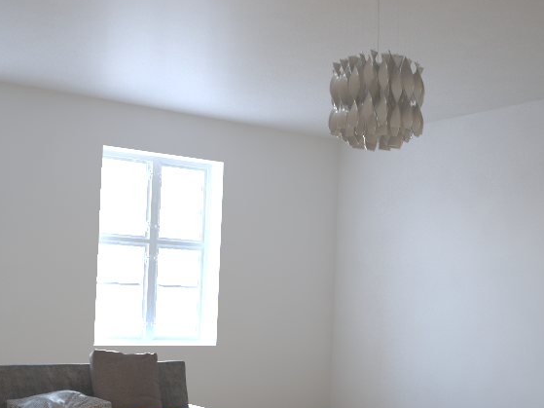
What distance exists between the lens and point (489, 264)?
23.3 feet

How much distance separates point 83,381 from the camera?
480 cm

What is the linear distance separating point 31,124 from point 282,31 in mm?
2676

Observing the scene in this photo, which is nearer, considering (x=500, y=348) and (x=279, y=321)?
(x=500, y=348)

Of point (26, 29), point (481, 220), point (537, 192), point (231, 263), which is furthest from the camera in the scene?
point (231, 263)

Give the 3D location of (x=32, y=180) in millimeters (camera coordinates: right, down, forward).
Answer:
(-1951, -186, 7078)

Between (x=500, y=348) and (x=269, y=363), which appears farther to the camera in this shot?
(x=269, y=363)

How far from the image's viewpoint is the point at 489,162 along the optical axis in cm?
722

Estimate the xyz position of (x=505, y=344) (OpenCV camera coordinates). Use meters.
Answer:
(1.88, 1.13, 6.87)

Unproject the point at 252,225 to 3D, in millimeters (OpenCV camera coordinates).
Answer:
(-186, 208, 8253)

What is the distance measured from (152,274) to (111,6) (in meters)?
3.29

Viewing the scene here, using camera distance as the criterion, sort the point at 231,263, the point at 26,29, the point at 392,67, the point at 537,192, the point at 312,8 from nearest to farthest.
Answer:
1. the point at 392,67
2. the point at 312,8
3. the point at 26,29
4. the point at 537,192
5. the point at 231,263

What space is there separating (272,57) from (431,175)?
2396mm

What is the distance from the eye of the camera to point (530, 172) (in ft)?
22.5

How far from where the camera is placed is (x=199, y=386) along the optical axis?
7805mm

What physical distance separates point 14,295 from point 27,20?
2461mm

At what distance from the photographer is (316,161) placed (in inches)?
344

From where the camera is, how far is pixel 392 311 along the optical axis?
8007mm

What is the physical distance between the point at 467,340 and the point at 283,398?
6.69 feet

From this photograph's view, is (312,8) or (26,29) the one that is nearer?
(312,8)

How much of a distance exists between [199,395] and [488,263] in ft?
9.33

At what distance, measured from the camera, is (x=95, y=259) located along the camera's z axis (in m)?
7.33

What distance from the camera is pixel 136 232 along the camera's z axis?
7.84 m
